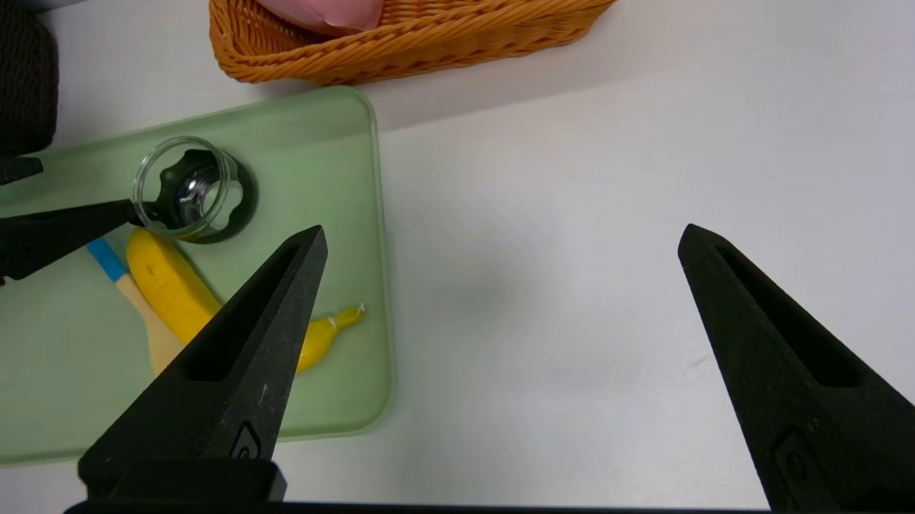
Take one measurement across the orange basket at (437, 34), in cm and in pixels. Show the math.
True span ≈ 25.4 cm
Edges: (211, 42), (571, 42)
Apparent span = 571 − 211 = 360 px
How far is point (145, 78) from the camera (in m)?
0.43
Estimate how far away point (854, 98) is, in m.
0.31
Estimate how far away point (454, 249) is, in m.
0.34
